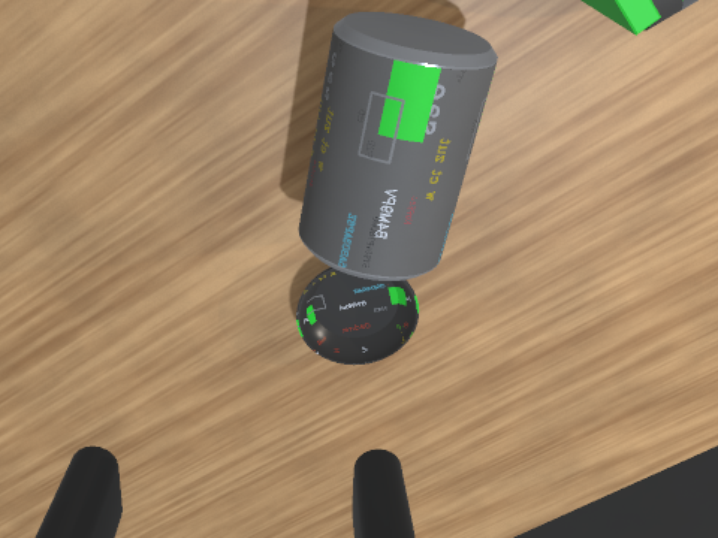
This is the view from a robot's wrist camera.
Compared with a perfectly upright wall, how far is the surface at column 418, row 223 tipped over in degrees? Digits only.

69

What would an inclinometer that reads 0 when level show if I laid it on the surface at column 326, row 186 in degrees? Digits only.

54

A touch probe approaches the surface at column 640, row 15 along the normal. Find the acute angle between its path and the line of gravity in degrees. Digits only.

0

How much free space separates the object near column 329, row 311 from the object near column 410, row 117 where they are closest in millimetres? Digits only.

21

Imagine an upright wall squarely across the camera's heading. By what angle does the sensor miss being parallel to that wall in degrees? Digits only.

59

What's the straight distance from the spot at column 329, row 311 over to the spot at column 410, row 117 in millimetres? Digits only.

163

